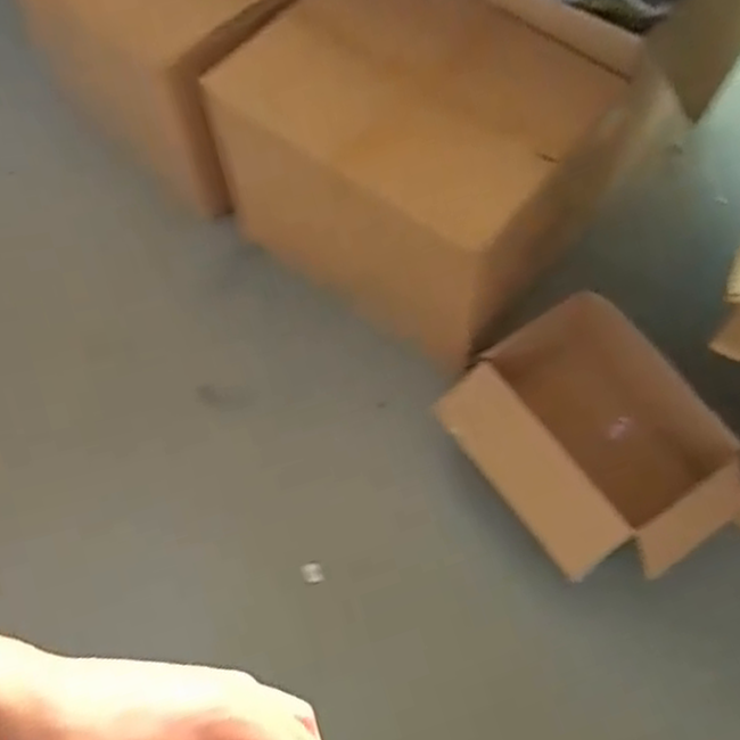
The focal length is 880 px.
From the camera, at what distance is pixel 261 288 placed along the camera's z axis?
1673 mm

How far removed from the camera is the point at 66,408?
1.76m

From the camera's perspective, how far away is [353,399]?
1.59m

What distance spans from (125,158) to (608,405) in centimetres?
104.9

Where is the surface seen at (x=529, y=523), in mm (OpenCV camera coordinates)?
(238, 228, 1282)

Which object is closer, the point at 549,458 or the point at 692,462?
the point at 549,458

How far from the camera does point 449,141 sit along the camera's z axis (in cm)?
135.0

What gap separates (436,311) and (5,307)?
92.4 cm

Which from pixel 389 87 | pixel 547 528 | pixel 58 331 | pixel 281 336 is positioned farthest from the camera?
pixel 58 331

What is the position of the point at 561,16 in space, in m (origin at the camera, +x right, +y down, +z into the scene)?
(0.298, -0.547, 1.353)

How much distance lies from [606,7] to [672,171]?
277mm

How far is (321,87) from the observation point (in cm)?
140.6

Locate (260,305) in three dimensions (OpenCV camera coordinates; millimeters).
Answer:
(-203, -119, 1669)

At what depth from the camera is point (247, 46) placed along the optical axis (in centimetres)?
141.8

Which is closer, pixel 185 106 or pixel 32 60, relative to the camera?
pixel 185 106

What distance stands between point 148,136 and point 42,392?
54.2 centimetres

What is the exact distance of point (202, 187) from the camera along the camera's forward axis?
1679mm

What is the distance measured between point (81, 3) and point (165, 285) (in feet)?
1.76

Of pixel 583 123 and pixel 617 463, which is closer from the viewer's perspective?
pixel 583 123

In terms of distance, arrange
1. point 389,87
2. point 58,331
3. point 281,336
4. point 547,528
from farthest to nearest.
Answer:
point 58,331, point 281,336, point 389,87, point 547,528

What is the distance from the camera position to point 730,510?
49.58 inches

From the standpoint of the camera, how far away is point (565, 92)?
1323 millimetres

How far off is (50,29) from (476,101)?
2.909 feet
